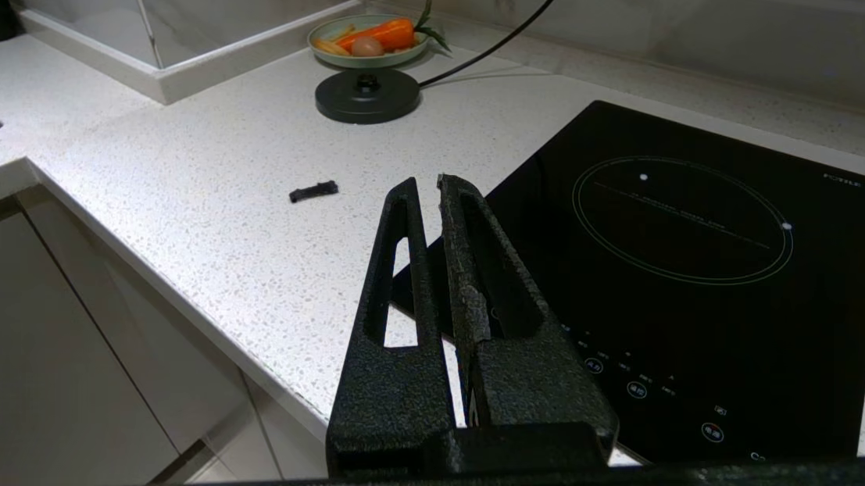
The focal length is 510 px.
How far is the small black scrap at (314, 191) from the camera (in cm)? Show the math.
Real size ≈ 5.0 cm
Edges: (289, 197), (337, 186)
Apparent size = √((337 - 289)² + (197 - 186)²) = 49 px
Distance = focal length × real size / apparent size = 510 × 5.0 / 49 = 52.0 cm
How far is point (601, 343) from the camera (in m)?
0.366
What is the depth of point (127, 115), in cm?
66.9
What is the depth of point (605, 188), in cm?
50.8
